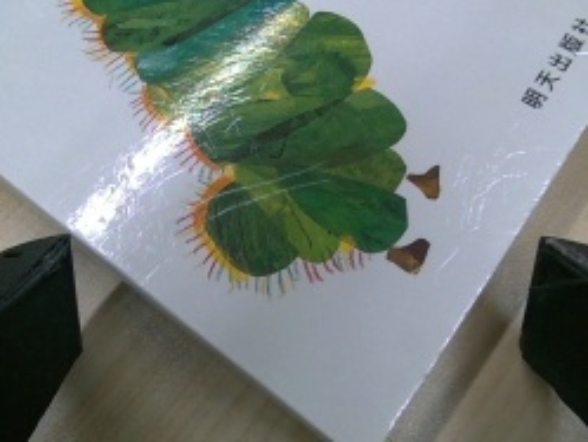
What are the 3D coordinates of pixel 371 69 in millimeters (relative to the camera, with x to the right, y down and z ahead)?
(15, -30, 105)

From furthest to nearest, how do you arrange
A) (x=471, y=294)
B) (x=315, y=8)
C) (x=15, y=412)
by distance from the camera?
(x=315, y=8) → (x=471, y=294) → (x=15, y=412)

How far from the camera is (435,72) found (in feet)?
0.346

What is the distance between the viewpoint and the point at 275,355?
0.273 ft

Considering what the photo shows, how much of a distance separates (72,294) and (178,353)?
2.5 centimetres

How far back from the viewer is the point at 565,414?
97 mm

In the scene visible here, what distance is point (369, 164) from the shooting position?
0.318ft

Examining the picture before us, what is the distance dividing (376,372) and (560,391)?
0.100 feet

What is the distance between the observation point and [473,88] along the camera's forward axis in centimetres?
10.4

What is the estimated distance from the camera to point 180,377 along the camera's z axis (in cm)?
9.5

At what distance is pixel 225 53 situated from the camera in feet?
0.344

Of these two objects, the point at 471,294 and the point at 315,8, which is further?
the point at 315,8

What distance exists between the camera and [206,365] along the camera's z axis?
9.6cm

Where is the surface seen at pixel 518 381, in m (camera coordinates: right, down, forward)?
(0.042, 0.030, 0.099)

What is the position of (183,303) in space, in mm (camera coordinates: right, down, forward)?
(-19, 14, 86)

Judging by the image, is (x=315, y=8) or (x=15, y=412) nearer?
(x=15, y=412)

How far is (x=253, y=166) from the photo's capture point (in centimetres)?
9.5

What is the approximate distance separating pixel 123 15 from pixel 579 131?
0.093 m

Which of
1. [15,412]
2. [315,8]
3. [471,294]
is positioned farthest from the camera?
[315,8]

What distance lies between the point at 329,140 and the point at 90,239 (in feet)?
0.155

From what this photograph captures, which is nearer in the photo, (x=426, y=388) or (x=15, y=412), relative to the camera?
(x=15, y=412)

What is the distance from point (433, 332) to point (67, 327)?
6.0cm

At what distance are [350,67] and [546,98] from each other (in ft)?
0.126
